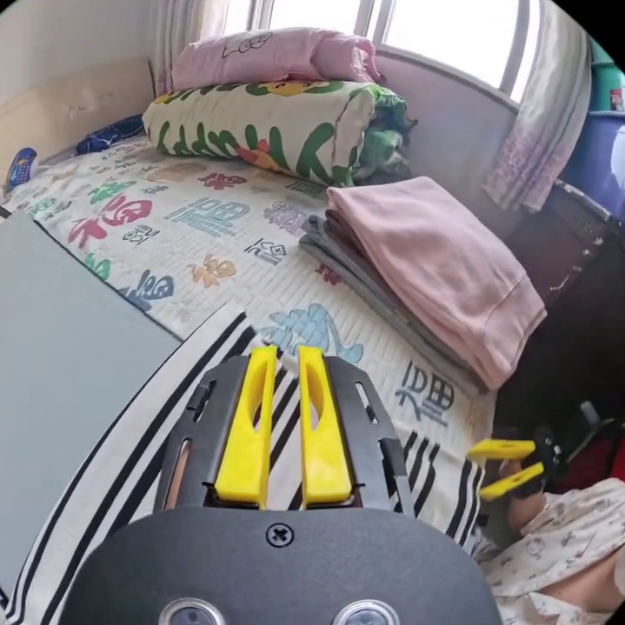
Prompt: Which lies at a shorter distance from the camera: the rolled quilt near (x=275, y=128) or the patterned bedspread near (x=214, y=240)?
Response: Between the rolled quilt near (x=275, y=128) and the patterned bedspread near (x=214, y=240), the one that comes first in depth is the patterned bedspread.

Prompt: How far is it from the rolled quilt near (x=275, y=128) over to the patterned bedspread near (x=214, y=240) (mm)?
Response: Between the rolled quilt near (x=275, y=128) and the patterned bedspread near (x=214, y=240), the distance is 536 millimetres.

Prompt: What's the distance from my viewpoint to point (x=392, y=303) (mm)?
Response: The camera is separated from point (x=392, y=303) by 485 millimetres.

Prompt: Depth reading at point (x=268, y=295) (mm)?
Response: In camera coordinates, point (x=268, y=295) has a depth of 464 millimetres.

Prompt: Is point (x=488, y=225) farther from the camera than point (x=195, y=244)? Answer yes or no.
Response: yes

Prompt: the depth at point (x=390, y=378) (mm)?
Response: Along the camera's viewing axis, point (x=390, y=378) is 406 millimetres out.

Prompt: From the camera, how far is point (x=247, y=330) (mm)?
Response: The image puts point (x=247, y=330) at a depth of 390 millimetres.

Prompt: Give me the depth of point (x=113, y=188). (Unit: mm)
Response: The camera is separated from point (x=113, y=188) by 719 millimetres.

